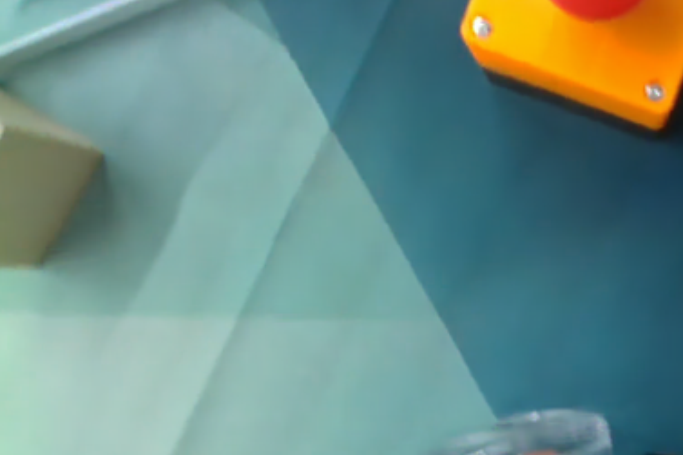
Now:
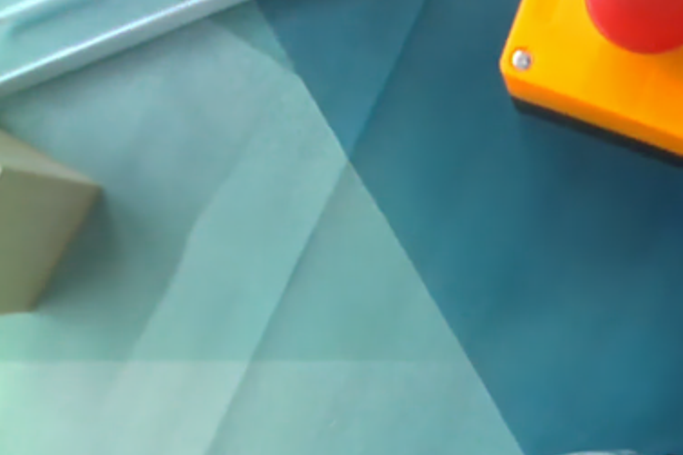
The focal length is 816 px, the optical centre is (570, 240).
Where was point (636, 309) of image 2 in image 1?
[601, 272]
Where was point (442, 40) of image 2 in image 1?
[420, 15]
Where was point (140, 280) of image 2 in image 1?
[135, 238]
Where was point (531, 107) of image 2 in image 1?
[499, 77]
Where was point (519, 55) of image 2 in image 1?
[479, 22]
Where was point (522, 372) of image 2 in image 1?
[491, 331]
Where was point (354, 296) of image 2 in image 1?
[333, 256]
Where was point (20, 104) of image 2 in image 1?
[30, 72]
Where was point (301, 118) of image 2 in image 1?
[287, 88]
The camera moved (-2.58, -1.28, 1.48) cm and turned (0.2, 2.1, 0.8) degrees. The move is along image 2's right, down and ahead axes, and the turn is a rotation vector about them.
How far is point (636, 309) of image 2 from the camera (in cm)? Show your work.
In image 1: (601, 272)
Lens distortion: small
Corrected for the turn = (601, 272) rotated by (-0.2, -2.1, -0.8) degrees = (572, 275)
Shift in x = 572 - 636 = -64 px
Pixels from centre = 572 - 570 = 2 px
Depth = (focal length * move right - pixels from centre * move ahead) / shift = (816 * (-2.58) - 2 * 1.48) / (-64) = (-2105.28 - 2.96) / (-64) = -2108.24 / (-64) = 32.9 cm
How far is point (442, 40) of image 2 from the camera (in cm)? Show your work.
In image 1: (420, 15)
Lens distortion: small
Corrected for the turn = (420, 15) rotated by (-0.2, -2.1, -0.8) degrees = (386, 19)
Shift in x = 386 - 442 = -56 px
Pixels from centre = 386 - 570 = -184 px
Depth = (focal length * move right - pixels from centre * move ahead) / shift = (816 * (-2.58) - (-184) * 1.48) / (-56) = (-2105.28 - (-272.32)) / (-56) = -1832.96 / (-56) = 32.7 cm
